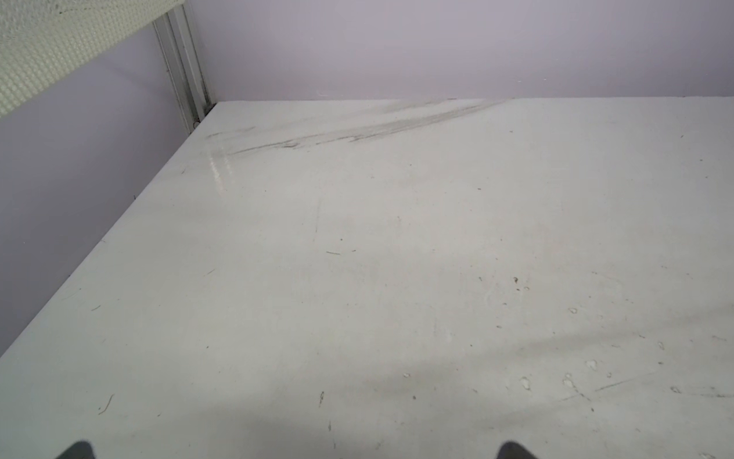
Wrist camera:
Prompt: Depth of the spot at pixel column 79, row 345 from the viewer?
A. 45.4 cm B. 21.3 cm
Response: B

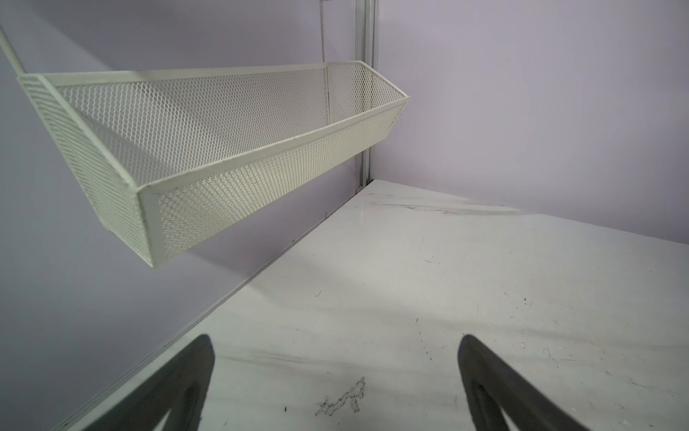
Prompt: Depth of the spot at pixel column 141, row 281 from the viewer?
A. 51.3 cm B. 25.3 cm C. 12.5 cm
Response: B

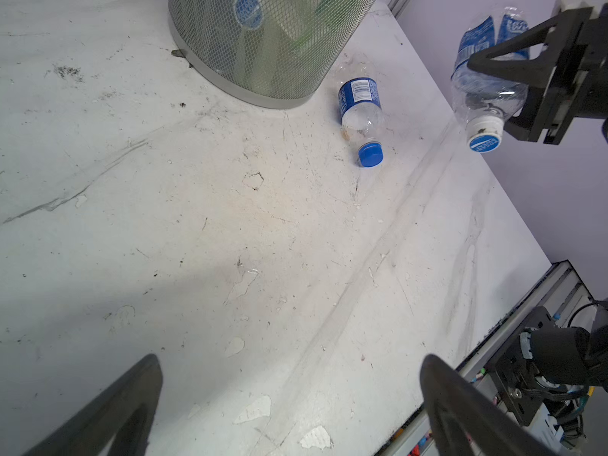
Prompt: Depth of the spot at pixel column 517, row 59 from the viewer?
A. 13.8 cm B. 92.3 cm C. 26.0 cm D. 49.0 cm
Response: C

